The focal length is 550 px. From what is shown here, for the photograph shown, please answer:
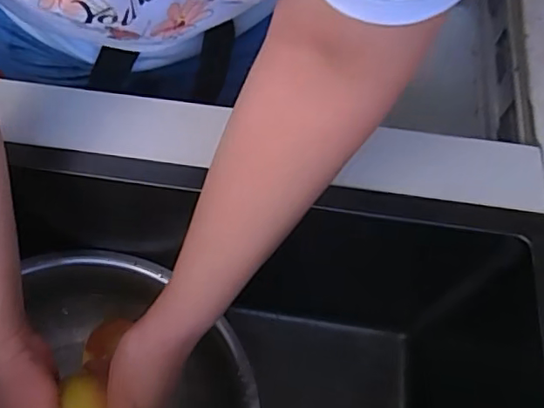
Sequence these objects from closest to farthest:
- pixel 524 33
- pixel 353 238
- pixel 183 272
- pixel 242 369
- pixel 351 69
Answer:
pixel 351 69, pixel 183 272, pixel 242 369, pixel 524 33, pixel 353 238

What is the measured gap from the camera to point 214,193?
377 mm

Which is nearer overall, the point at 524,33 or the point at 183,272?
the point at 183,272

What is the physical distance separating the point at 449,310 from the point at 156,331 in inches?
11.72

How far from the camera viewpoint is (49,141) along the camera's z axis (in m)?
0.462

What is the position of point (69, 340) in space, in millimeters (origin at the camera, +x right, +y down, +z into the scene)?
(-208, 141, 527)

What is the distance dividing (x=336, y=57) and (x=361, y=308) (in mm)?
363

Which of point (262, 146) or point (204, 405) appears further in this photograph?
point (204, 405)

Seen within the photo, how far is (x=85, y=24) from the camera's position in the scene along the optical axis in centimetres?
33.3

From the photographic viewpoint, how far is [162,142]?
48.3 cm

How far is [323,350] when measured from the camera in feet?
2.006

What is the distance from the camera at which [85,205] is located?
2.037ft

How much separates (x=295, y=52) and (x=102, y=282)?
375 millimetres

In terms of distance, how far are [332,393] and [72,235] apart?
13.15 inches

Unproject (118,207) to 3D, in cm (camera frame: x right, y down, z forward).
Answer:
(-18.5, 0.5, 63.7)

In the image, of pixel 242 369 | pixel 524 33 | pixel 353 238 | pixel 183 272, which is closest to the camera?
pixel 183 272

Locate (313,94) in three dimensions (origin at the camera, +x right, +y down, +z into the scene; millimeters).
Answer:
(20, -62, 340)

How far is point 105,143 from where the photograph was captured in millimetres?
476

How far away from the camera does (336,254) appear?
654mm

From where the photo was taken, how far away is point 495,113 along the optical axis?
654 mm

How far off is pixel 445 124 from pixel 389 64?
15.24 inches

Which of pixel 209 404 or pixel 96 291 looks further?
pixel 96 291

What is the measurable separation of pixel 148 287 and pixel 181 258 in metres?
0.249
